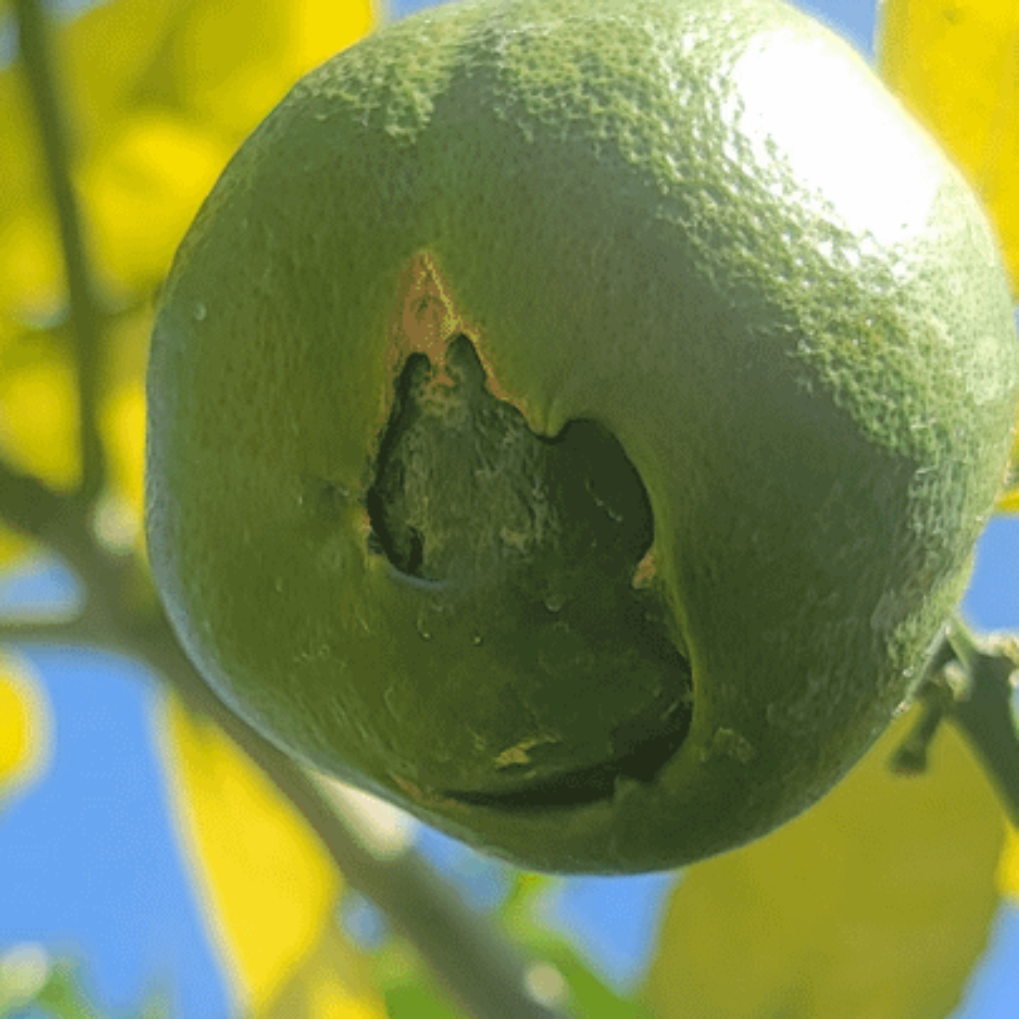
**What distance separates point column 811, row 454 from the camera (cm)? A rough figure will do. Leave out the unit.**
18

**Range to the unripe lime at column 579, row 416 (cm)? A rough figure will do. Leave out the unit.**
18

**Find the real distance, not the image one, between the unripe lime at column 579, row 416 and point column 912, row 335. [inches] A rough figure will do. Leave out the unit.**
1

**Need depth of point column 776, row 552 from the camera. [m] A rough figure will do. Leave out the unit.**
0.18

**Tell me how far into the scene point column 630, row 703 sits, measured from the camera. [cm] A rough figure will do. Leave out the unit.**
19

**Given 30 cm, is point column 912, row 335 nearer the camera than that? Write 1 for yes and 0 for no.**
1

